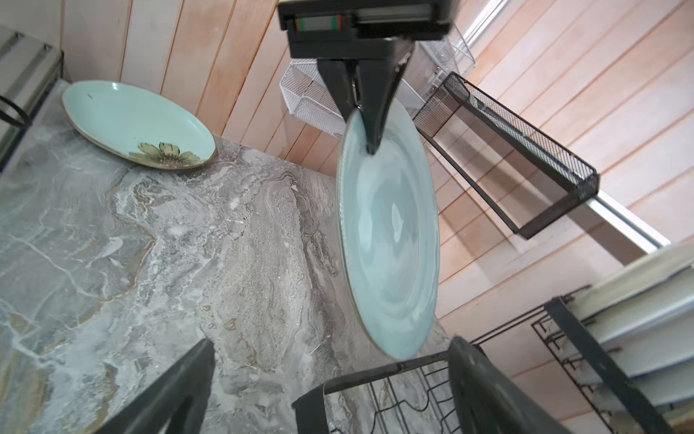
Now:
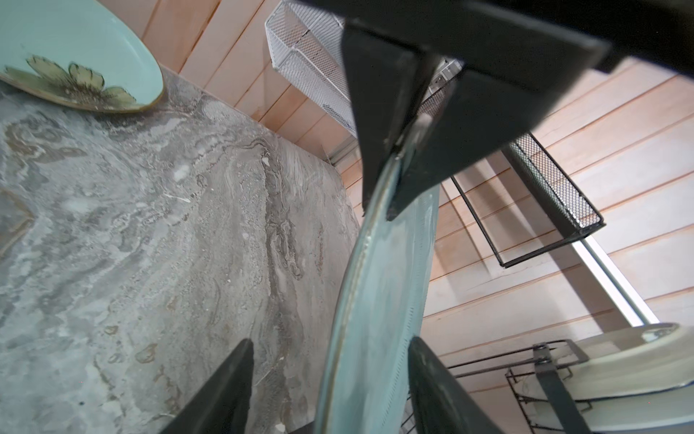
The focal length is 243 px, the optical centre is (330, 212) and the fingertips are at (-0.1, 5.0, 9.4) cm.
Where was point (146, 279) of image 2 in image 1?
[223, 275]
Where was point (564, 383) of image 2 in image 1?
[571, 310]
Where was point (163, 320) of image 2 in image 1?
[237, 303]
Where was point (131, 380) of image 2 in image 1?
[223, 340]
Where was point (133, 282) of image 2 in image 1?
[215, 278]
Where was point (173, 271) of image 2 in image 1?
[239, 270]
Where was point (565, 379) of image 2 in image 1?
[571, 307]
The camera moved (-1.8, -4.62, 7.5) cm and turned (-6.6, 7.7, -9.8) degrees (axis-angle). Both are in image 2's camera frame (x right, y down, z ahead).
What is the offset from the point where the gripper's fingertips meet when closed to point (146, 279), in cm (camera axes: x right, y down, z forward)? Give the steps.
Same point in image 1: (223, 275)
Lens distortion: small
Corrected for the turn = (223, 275) rotated by (6.6, -7.7, 9.8) degrees = (176, 227)
Shift in y = 227 − 279 = -52 px
Pixels from centre = 227 − 212 = 15 px
Depth = (focal length × move down − pixels from centre × move ahead) ÷ shift = (243 × (-4.62) − 15 × 7.5) ÷ (-52) = (-1122.66 − 112.5) ÷ (-52) = -1235.16 ÷ (-52) = 23.8 cm
Right of the camera ≈ -18.0 cm
Down from the camera ≈ 6.0 cm
Offset = (right, down, depth) − fingertips = (-18.0, 6.0, 23.8) − (-0.1, 5.0, 9.4) = (-17.9, 1.0, 14.4) cm
Between the fingers? no
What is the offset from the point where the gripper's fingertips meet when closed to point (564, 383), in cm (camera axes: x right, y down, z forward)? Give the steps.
Same point in image 1: (571, 310)
Lens distortion: small
Corrected for the turn = (571, 310) rotated by (6.6, -7.7, 9.8) degrees = (491, 301)
Shift in y = 301 − 383 = -82 px
Pixels from centre = 301 − 212 = 89 px
Depth = (focal length × move down − pixels from centre × move ahead) ÷ shift = (243 × (-4.62) − 89 × 7.5) ÷ (-82) = (-1122.66 − 667.5) ÷ (-82) = -1790.16 ÷ (-82) = 21.8 cm
Right of the camera ≈ 21.1 cm
Down from the camera ≈ 14.4 cm
Offset = (right, down, depth) − fingertips = (21.1, 14.4, 21.8) − (-0.1, 5.0, 9.4) = (21.2, 9.4, 12.4) cm
Between the fingers? no
